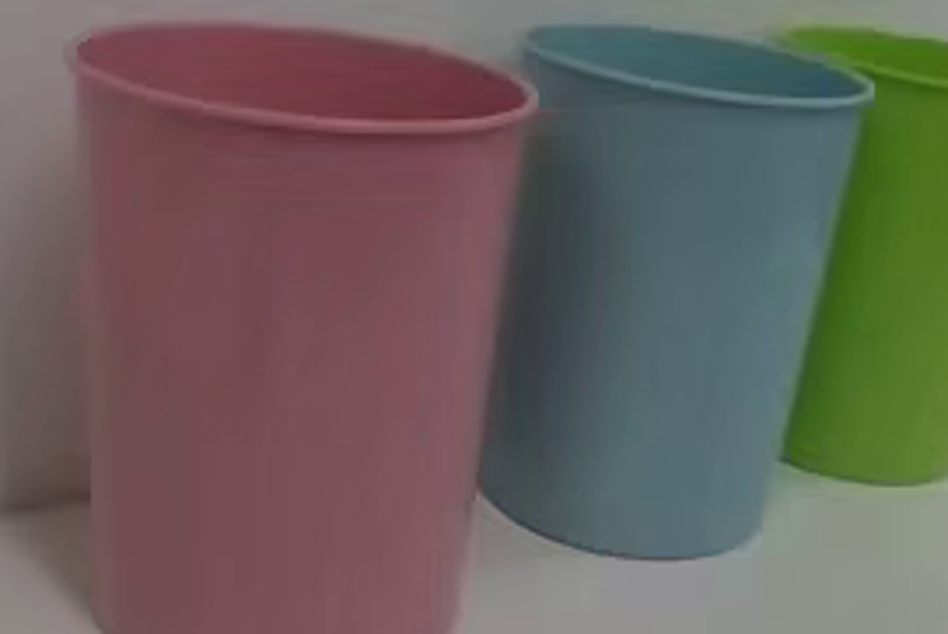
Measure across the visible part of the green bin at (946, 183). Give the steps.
Real size: about 25.9 cm
Opposite edges: (863, 477), (932, 41)
Size in the image = sqrt((932 - 863)^2 + (477 - 41)^2) = 441 px
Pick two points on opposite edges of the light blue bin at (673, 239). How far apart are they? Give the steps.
Real size: about 26.5 cm
Opposite edges: (633, 556), (702, 36)
Size in the image = sqrt((702 - 633)^2 + (556 - 36)^2) = 525 px
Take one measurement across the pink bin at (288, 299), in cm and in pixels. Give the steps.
Real size: about 14.4 cm
Opposite edges: (89, 360), (487, 360)
Size in the image = 487 - 89 = 398 px
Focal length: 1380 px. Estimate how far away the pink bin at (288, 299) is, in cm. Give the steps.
Depth = focal length * real size / size in the image = 1380 * 14.4 / 398 = 49.9 cm
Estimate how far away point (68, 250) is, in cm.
58.5
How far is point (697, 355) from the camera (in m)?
0.615
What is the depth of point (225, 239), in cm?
44.5
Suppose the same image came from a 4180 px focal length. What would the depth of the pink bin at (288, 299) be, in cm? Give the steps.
Depth = focal length * real size / size in the image = 4180 * 14.4 / 398 = 151.2 cm
